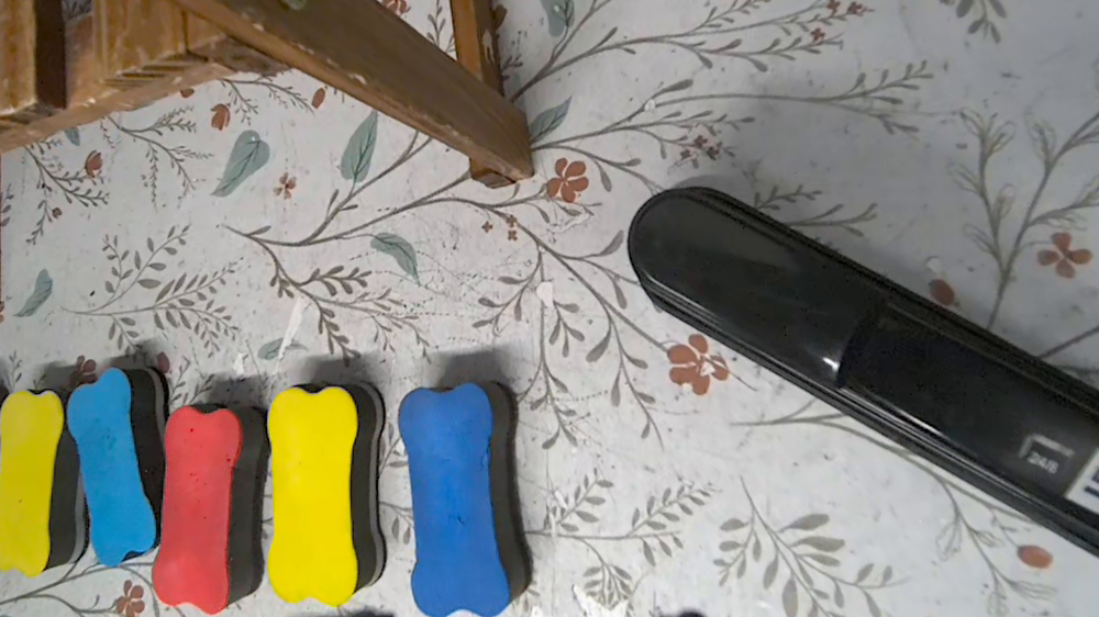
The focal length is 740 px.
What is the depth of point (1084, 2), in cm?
22.1
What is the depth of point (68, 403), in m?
0.319
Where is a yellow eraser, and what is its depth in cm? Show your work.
Pixel: (325, 560)
Opposite edges: (272, 496), (374, 496)
Apparent span = 374 - 272 = 102 px
Physical span ≈ 3.9 cm
Depth = focal length * physical span / apparent span = 740 * 3.9 / 102 = 28.3 cm
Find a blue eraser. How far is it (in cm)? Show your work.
Pixel: (457, 423)
Opposite edges: (412, 505), (517, 496)
Apparent span = sqrt((517 - 412)^2 + (505 - 496)^2) = 105 px
Physical span ≈ 3.6 cm
Depth = focal length * physical span / apparent span = 740 * 3.6 / 105 = 25.4 cm
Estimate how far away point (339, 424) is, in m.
0.270
